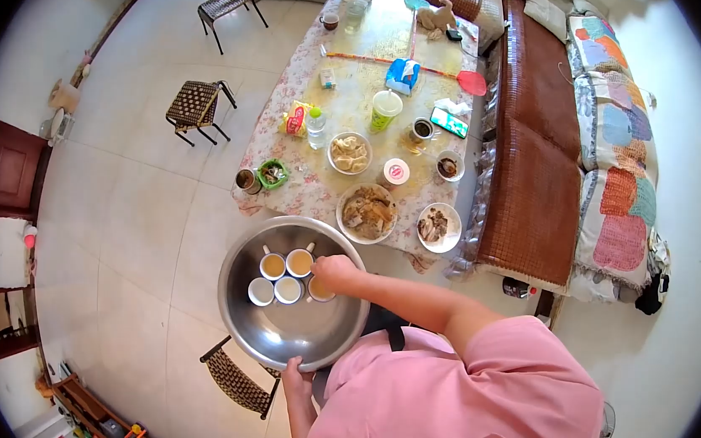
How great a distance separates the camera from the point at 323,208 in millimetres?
883

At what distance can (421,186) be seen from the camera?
0.924 m

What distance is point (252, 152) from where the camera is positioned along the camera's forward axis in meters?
0.873

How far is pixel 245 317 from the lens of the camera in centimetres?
58.0

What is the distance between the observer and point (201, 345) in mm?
1190

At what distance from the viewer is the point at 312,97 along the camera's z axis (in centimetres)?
91.3

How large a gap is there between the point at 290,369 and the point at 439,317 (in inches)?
13.32

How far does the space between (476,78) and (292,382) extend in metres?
1.341

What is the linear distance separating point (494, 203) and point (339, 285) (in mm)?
951

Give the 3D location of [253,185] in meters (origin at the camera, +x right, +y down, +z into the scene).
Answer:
(-0.315, -0.110, 0.800)

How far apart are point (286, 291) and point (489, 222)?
3.151 feet

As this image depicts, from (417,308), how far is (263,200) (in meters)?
0.671

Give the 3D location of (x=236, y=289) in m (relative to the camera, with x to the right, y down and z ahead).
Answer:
(-0.283, 0.172, 0.578)

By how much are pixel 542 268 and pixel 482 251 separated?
15.22 inches

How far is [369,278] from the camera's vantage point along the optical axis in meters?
0.464

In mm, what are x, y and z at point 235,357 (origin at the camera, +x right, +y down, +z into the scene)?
(-1180, 1421, 2185)

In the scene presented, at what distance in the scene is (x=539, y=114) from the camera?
1.125 metres

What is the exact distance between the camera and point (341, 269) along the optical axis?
19.79 inches
